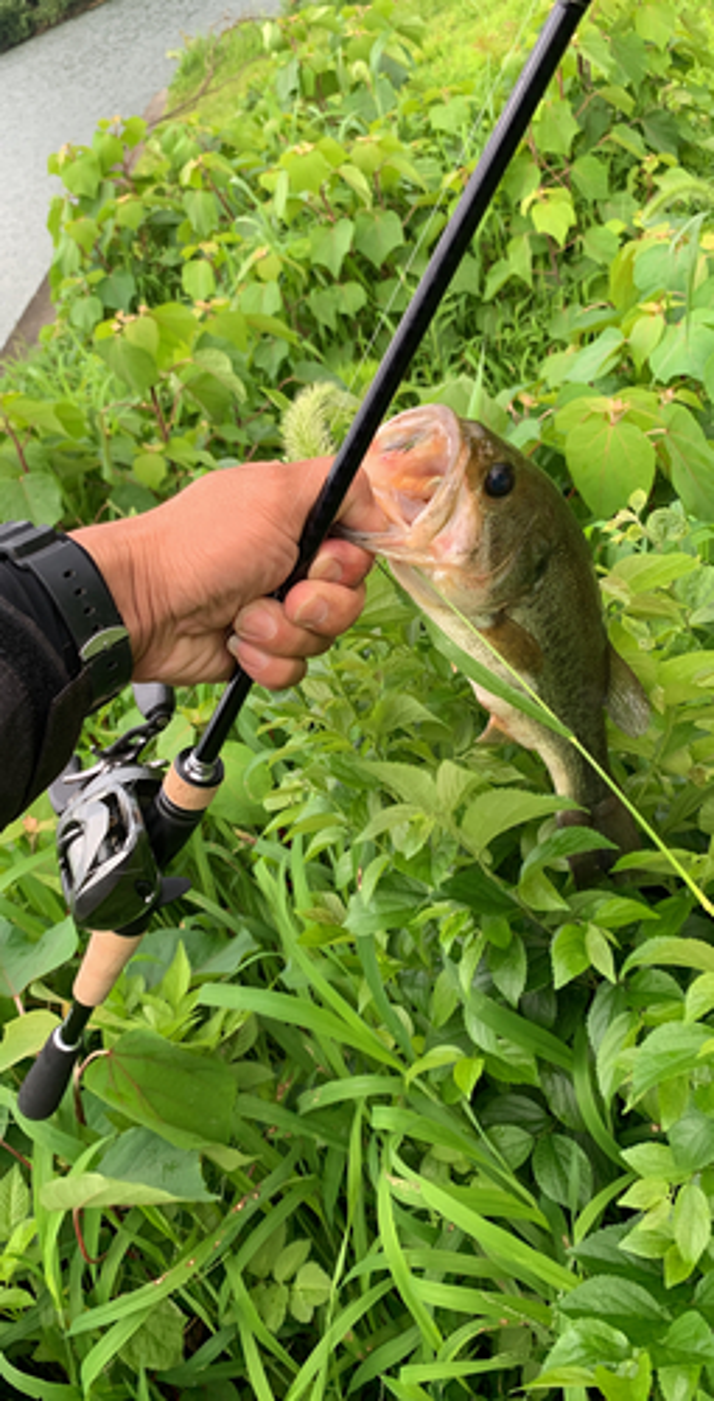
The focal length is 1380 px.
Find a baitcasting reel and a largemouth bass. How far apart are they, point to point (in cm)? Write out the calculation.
Baitcasting reel: pixel (113, 827), depth ≈ 53.5 cm
Largemouth bass: pixel (508, 598), depth ≈ 55.9 cm
Offset in the image plane ≈ 18.0 cm
Depth offset = 55.9 − 53.5 = 2.4 cm
Total distance = √(offset in the image plane² + depth offset²) = √(18.0² + 2.4²) = 18.2 cm
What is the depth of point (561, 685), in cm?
55.9
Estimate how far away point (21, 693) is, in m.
0.513
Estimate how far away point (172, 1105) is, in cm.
59.3
